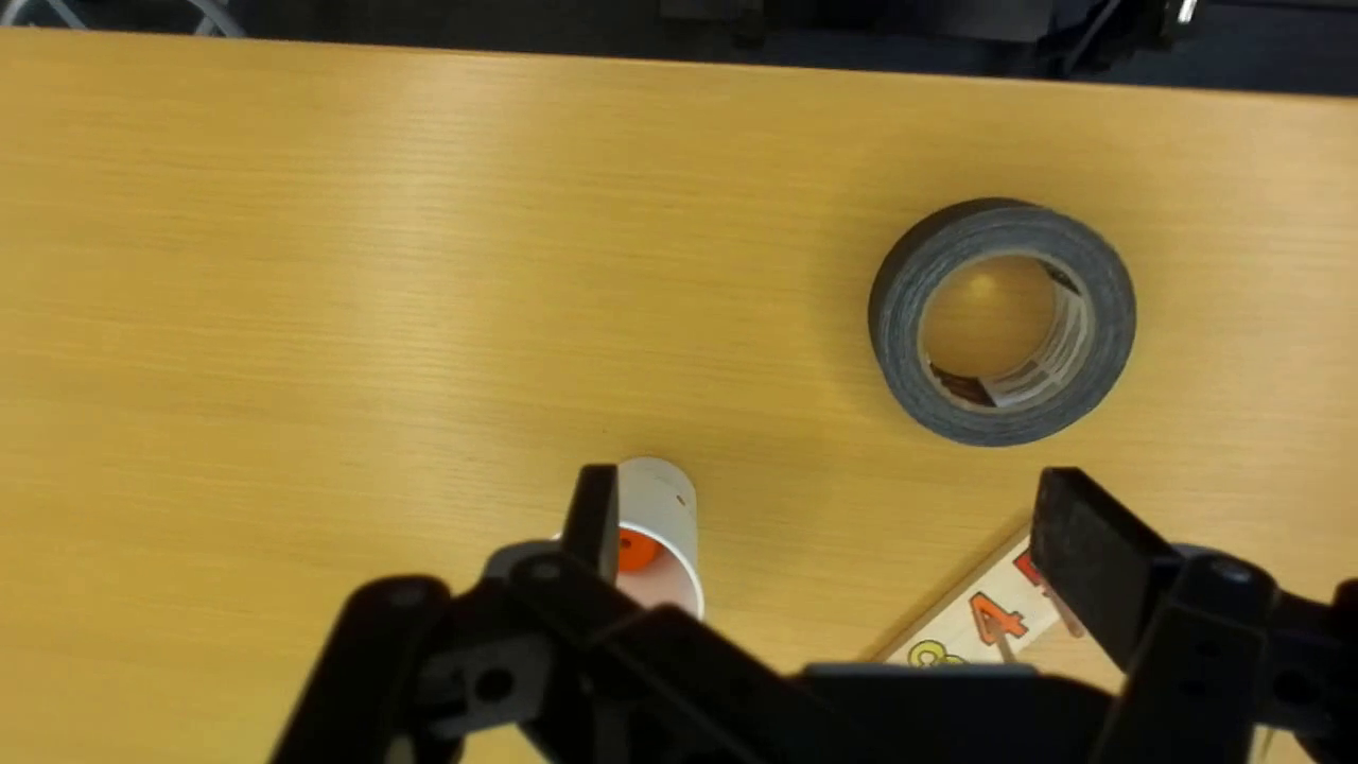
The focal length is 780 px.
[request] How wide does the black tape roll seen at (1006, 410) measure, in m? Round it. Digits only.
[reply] 0.12
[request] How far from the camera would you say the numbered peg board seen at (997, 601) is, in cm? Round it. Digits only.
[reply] 47
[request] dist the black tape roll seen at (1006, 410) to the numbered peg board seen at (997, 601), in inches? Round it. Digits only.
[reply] 6
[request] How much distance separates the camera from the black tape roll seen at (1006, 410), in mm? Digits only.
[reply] 396
